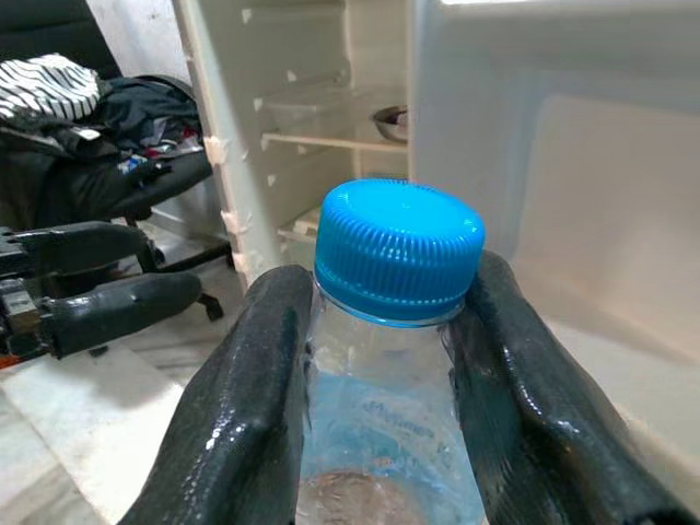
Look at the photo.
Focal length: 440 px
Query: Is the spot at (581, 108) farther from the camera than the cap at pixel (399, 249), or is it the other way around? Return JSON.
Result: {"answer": "spot at (581, 108)"}
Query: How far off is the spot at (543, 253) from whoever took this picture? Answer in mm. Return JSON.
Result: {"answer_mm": 341}
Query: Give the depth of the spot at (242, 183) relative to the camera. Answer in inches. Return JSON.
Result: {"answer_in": 28.9}
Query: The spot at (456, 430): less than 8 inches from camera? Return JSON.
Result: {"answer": true}
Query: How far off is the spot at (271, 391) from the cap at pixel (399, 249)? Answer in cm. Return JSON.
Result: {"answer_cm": 2.7}
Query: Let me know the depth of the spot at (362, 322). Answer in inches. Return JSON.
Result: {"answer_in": 3.0}
